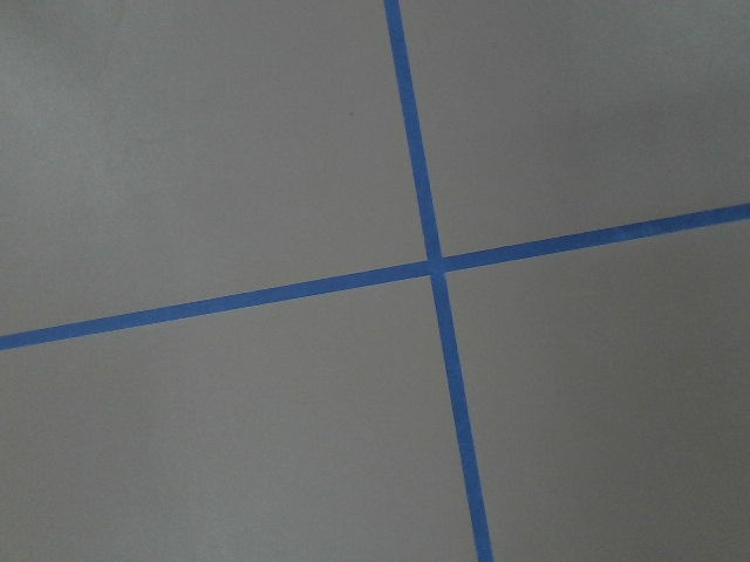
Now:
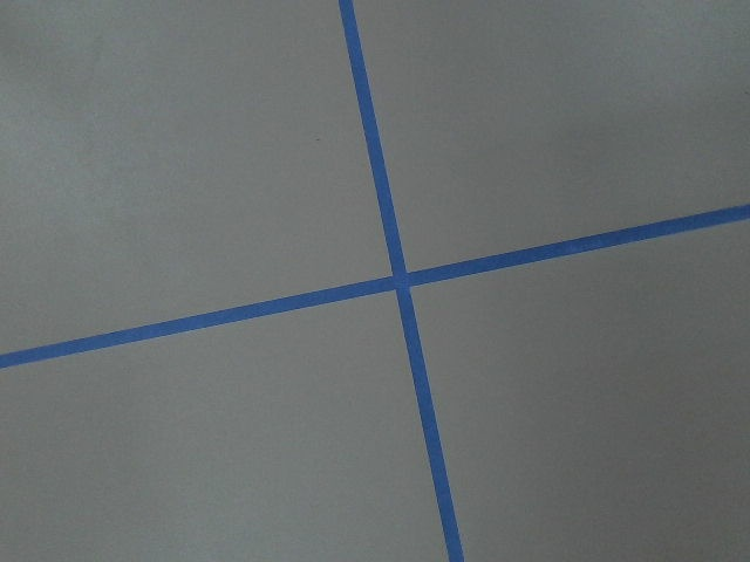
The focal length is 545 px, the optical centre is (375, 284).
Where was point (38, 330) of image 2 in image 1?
[50, 309]
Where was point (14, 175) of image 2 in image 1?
[28, 144]
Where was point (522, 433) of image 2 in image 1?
[561, 431]
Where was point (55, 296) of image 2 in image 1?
[69, 273]
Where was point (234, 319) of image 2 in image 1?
[258, 301]
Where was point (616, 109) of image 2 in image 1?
[672, 88]
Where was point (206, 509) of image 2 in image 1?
[225, 501]
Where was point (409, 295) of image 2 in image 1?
[444, 281]
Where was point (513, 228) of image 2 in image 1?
[558, 213]
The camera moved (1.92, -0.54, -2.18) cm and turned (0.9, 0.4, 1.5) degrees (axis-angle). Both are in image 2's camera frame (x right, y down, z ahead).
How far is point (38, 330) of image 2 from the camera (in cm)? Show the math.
Same point in image 1: (50, 309)
Lens distortion: small
Without the rotation = (50, 309) rotated by (-0.9, -0.4, -1.5) degrees = (45, 326)
Shift in x = 45 - 38 = 7 px, too small to triangulate
Depth ≈ 40.3 cm
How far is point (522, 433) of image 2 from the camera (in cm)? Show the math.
Same point in image 1: (561, 431)
Lens distortion: small
Without the rotation = (561, 431) rotated by (-0.9, -0.4, -1.5) degrees = (561, 435)
Shift in x = 561 - 522 = 39 px
Pixels from centre = 561 - 375 = 186 px
Depth = (focal length · move right - pixels from centre · move ahead) / shift = (545 · 1.92 - 186 · (-2.18)) / 39 = (1046.4 - (-405.48)) / 39 = 1451.88 / 39 = 37.2 cm
